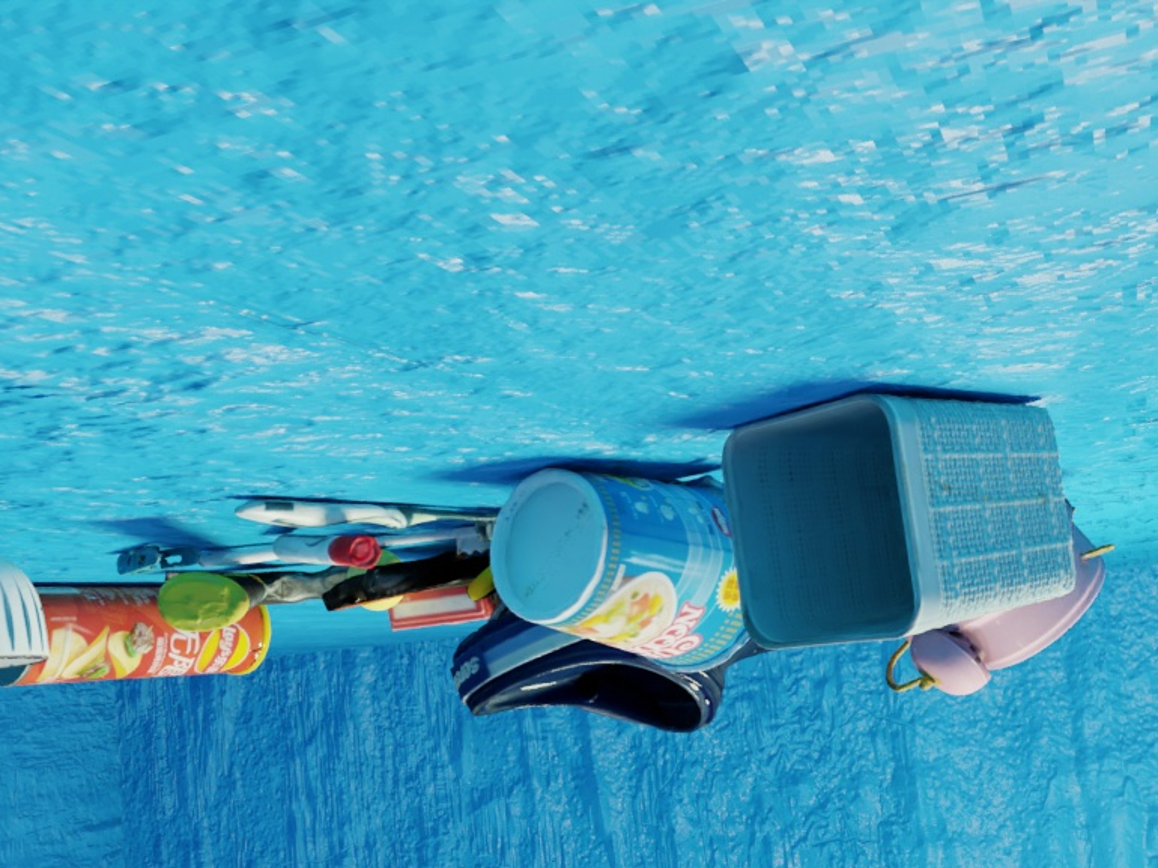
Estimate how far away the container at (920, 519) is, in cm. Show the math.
Edges: (731, 519), (1070, 519)
Physical size across the view ≈ 13.6 cm
Size in pixels = 1070 - 731 = 339 px
Focal length ≈ 1380 px
Distance from the camera = focal length * physical size / size in pixels = 1380 * 13.6 / 339 = 55.4 cm
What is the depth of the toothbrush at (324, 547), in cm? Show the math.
Edges: (196, 556), (488, 540)
Physical size across the view ≈ 17.5 cm
Size in pixels = sqrt((488 - 196)^2 + (556 - 540)^2) = 292 px
Distance from the camera = focal length * physical size / size in pixels = 1380 * 17.5 / 292 = 82.7 cm
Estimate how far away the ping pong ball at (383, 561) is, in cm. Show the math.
Edges: (396, 553), (368, 611)
Physical size across the view ≈ 4.3 cm
Size in pixels = sqrt((396 - 368)^2 + (611 - 553)^2) = 64 px
Distance from the camera = focal length * physical size / size in pixels = 1380 * 4.3 / 64 = 92.7 cm
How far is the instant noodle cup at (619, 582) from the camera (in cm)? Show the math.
Edges: (491, 570), (737, 570)
Physical size across the view ≈ 11.6 cm
Size in pixels = 737 - 491 = 246 px
Distance from the camera = focal length * physical size / size in pixels = 1380 * 11.6 / 246 = 65.1 cm
